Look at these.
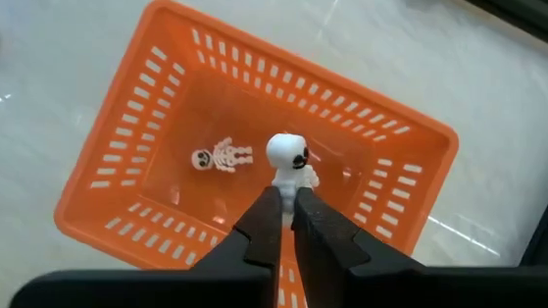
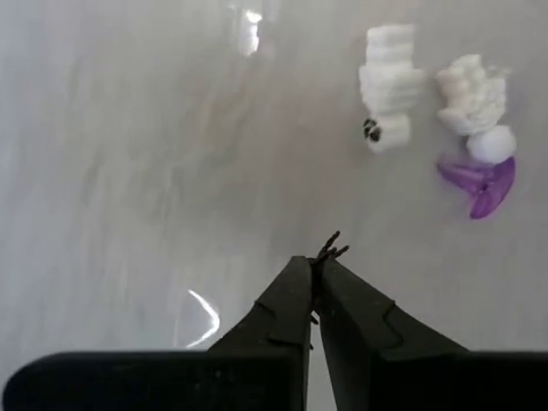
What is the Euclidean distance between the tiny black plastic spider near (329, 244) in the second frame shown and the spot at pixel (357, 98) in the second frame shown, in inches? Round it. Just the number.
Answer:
2
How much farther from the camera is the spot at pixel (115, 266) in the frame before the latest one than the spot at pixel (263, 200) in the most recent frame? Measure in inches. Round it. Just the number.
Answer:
3
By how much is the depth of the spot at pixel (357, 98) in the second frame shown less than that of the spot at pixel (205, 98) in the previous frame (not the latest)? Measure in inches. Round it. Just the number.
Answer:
3
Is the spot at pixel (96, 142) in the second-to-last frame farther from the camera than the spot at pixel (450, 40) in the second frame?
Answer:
yes
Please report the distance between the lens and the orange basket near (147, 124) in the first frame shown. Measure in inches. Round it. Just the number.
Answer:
7
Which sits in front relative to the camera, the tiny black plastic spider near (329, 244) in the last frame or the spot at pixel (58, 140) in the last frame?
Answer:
spot at pixel (58, 140) in the last frame
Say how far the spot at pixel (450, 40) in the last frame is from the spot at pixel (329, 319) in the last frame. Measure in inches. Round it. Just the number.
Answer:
4
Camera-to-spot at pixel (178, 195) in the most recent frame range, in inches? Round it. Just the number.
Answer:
4
